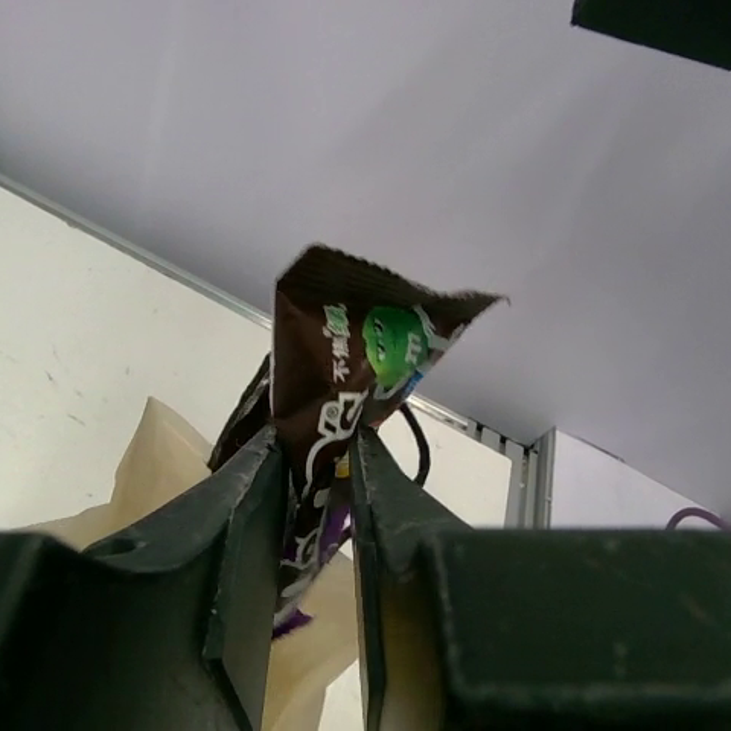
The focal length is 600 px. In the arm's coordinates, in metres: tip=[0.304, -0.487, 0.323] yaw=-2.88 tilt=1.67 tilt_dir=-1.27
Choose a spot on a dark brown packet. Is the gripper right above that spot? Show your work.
Dark brown packet: at (347, 366)
Where the gripper would land: (317, 438)
Offset right in the image ~ -0.005 m (measured parallel to the ground, though from here the point appears right of the landing spot)
Offset up in the image ~ -0.006 m (measured parallel to the ground, though from here the point appears above the landing spot)
Image right, in the arm's axes = (cos(yaw), sin(yaw)) = (cos(-2.88), sin(-2.88)) = (-0.966, -0.259)
Image up, in the arm's axes = (-sin(yaw), cos(yaw)) = (0.259, -0.966)
Move = offset right * image right + offset up * image up = -0.005 * (-0.966, -0.259) + (-0.006) * (0.259, -0.966) = (0.003, 0.007) m
Goal = tip + move = (0.304, -0.487) + (0.003, 0.007) = (0.307, -0.480) m
Distance to move = sqrt(0.003**2 + 0.007**2) = 0.008 m
Lined up (within 0.02 m)? 0.008 < 0.02, so yes
